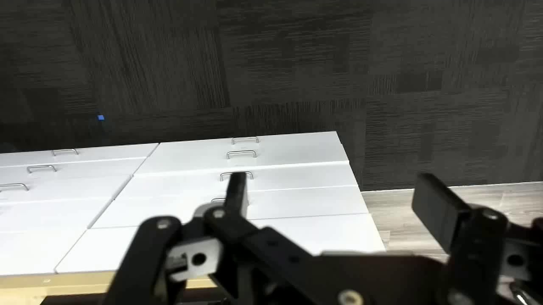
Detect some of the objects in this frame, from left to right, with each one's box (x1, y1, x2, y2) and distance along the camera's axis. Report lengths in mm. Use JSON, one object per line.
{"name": "white drawer cabinet", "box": [0, 143, 157, 167], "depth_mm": 1357}
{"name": "white drawer cabinet", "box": [0, 158, 144, 183], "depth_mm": 1256}
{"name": "white drawer cabinet", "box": [0, 229, 84, 276], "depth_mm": 801}
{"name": "white drawer cabinet", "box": [0, 176, 130, 205], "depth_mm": 1116}
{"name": "white drawer cabinet", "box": [0, 198, 110, 232], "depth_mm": 938}
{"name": "white drawer cabinet", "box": [56, 227, 138, 273], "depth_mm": 788}
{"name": "white drawer cabinet", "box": [118, 164, 358, 199], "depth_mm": 1026}
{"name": "white drawer cabinet", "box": [135, 132, 348, 175], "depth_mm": 1224}
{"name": "white drawer cabinet", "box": [246, 186, 368, 219], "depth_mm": 889}
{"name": "white drawer cabinet", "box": [251, 214, 385, 255], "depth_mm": 761}

